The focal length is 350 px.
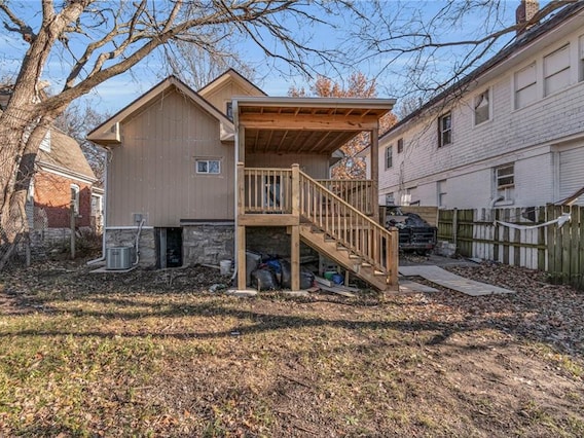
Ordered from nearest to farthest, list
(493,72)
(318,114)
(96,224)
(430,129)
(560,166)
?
(318,114)
(560,166)
(493,72)
(430,129)
(96,224)

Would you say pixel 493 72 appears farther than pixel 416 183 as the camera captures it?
No

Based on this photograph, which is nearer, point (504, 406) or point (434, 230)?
point (504, 406)

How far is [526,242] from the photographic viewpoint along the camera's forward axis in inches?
355

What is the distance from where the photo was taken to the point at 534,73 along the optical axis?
9.90 metres

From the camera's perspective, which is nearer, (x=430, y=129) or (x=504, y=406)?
(x=504, y=406)

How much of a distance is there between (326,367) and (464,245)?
9.47 metres

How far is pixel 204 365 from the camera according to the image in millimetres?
3638

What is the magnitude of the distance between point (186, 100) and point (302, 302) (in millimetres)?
7004

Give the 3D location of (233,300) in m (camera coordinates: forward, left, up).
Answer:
(6.21, 1.05, -1.47)

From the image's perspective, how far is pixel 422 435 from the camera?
102 inches

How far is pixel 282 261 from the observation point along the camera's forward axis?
7552 millimetres

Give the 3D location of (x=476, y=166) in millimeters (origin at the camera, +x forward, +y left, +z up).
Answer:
(12297, -6394, 1840)

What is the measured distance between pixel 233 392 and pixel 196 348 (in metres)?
1.11

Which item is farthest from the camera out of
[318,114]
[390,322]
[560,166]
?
[560,166]

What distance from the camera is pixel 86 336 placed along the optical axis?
427cm

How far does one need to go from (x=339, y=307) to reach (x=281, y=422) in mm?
3314

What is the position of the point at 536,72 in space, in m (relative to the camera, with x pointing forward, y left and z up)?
(9.80, -6.70, 4.03)

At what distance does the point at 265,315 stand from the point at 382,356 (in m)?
2.02

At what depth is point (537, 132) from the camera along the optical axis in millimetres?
9720

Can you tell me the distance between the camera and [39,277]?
7.85 m

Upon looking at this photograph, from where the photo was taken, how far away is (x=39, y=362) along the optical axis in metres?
3.54

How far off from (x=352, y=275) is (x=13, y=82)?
11069mm
